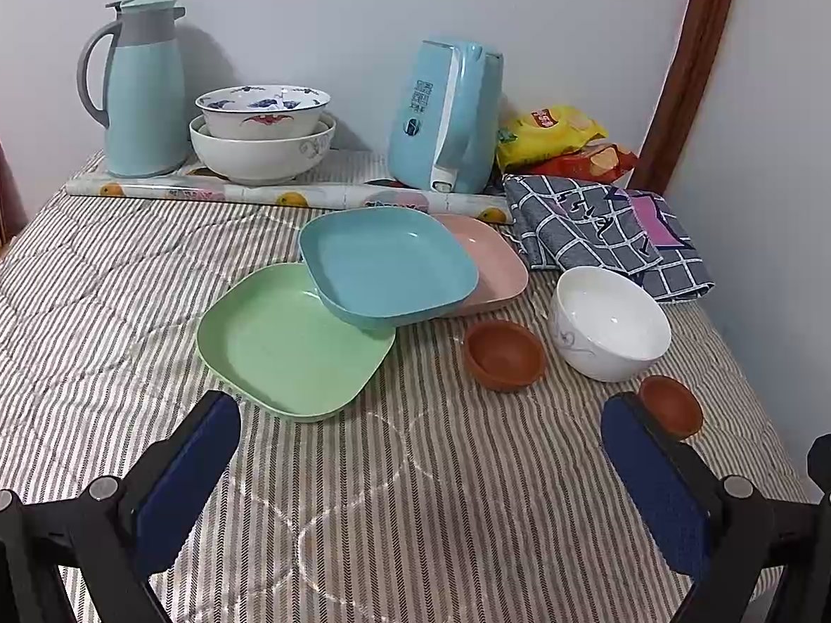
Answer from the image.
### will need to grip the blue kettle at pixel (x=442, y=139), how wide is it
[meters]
0.129 m.

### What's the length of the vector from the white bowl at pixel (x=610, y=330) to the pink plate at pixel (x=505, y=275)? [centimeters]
12.3 cm.

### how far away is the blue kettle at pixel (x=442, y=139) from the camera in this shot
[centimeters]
50.3 cm.

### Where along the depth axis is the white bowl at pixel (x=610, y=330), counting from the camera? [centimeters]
39.8 cm.

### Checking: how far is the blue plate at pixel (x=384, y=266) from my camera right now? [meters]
0.387 m.

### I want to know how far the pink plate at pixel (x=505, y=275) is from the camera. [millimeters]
444 mm.

